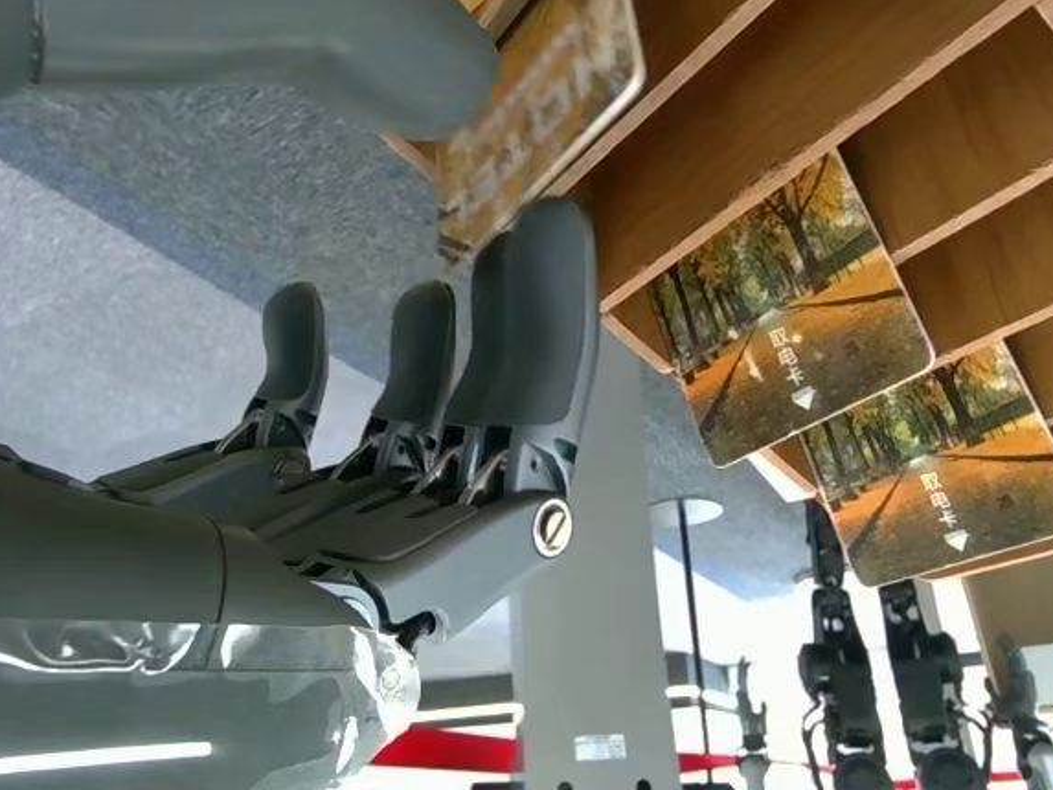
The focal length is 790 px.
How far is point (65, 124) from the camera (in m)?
1.287
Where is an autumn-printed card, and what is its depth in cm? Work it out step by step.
Pixel: (785, 307)
Edge pixels: (674, 360), (889, 256)
Size in the image = sqrt((889 - 674)**2 + (360 - 256)**2) = 239 px
Actual size ~ 4.9 cm
Distance from the camera = focal length * actual size / size in the image = 790 * 4.9 / 239 = 16.2 cm
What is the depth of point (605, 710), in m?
0.917
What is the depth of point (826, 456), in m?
0.182
